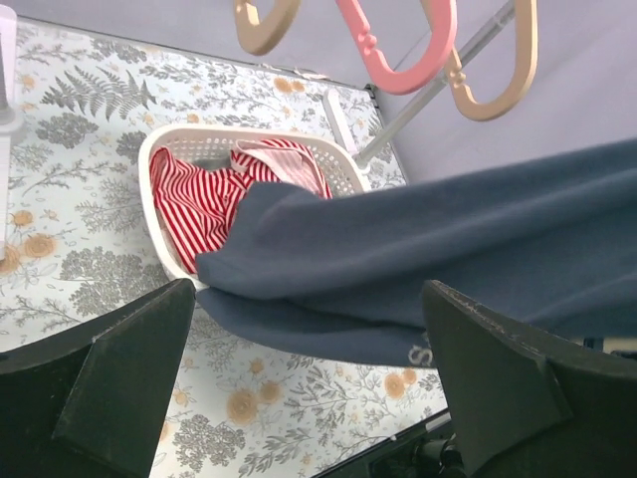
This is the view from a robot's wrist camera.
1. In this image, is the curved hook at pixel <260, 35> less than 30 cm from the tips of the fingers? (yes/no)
Yes.
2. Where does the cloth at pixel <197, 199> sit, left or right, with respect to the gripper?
left
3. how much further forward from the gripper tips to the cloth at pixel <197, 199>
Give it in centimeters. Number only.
30.9
